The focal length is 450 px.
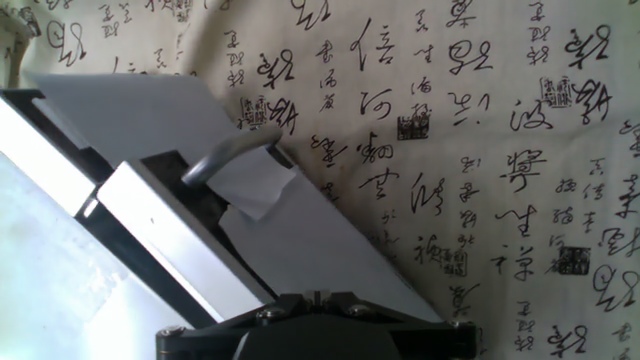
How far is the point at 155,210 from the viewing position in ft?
0.755

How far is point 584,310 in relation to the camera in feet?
1.539

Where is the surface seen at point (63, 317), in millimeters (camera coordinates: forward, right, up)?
(253, -144, -79)

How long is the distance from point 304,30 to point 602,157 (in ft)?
1.035

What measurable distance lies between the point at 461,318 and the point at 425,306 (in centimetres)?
5.6

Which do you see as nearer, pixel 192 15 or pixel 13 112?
pixel 13 112

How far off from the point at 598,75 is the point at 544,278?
0.206 metres

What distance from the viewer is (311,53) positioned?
46.0cm

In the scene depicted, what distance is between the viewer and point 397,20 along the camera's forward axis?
0.441m

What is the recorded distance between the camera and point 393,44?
0.446 m

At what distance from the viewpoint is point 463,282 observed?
48.1 cm

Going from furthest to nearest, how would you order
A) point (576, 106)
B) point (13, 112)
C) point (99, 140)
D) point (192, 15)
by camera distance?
point (192, 15) → point (576, 106) → point (99, 140) → point (13, 112)

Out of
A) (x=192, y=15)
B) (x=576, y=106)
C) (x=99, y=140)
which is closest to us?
(x=99, y=140)

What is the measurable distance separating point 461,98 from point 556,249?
0.182 metres

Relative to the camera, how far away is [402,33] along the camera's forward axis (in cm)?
44.3

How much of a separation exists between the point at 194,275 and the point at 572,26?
39.9 cm

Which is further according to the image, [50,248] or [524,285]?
[524,285]

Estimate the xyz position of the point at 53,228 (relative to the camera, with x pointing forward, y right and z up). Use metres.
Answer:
(0.243, -0.144, -0.028)

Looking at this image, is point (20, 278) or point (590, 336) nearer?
point (20, 278)

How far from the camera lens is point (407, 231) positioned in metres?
0.479

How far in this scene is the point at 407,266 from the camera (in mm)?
485

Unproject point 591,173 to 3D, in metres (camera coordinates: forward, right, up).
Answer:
(0.441, 0.261, 0.002)

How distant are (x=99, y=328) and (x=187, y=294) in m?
0.049
